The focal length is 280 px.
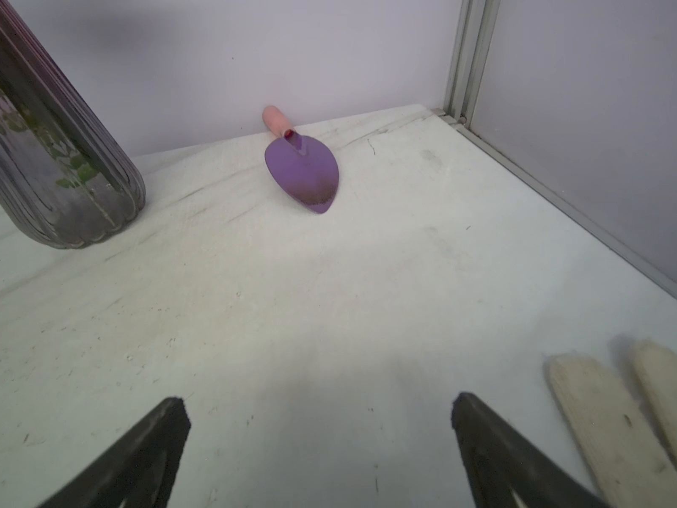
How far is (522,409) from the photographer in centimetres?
14.7

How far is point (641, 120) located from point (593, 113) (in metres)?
0.039

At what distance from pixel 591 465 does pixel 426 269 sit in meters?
0.114

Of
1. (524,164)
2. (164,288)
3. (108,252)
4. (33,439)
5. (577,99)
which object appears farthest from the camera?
(524,164)

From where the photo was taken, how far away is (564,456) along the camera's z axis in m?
0.134

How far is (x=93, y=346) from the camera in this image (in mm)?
172

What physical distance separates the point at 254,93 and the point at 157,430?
376mm

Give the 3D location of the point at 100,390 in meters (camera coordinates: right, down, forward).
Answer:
(-0.136, 0.072, 0.153)

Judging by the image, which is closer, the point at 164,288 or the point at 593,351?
the point at 593,351

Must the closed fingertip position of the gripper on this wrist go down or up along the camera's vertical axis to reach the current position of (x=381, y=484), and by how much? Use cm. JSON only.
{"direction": "down", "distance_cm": 4.4}

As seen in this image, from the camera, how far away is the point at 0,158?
0.608 feet

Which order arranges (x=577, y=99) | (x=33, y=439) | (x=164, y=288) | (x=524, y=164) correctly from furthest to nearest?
(x=524, y=164)
(x=577, y=99)
(x=164, y=288)
(x=33, y=439)

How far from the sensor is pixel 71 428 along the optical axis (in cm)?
14.1

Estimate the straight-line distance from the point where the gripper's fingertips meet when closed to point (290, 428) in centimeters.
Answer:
5.8

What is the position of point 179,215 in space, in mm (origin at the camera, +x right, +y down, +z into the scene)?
(-153, -35, 260)

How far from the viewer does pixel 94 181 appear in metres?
0.227

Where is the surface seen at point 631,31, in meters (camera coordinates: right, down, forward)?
(0.232, -0.165, 0.244)

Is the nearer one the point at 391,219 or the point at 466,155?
the point at 391,219

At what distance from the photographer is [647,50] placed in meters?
0.238

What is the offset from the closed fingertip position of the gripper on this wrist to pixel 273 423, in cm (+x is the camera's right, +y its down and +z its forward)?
(-2.5, 3.1, 4.7)

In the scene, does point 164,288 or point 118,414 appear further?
point 164,288

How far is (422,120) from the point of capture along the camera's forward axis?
370 mm

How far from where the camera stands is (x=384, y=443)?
13.7 centimetres

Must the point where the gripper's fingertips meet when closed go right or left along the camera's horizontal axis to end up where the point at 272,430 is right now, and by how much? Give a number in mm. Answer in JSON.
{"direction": "left", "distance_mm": 26}

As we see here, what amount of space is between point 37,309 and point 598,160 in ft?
1.595

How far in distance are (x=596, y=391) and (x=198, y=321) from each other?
0.714 feet

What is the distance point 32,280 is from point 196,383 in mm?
182
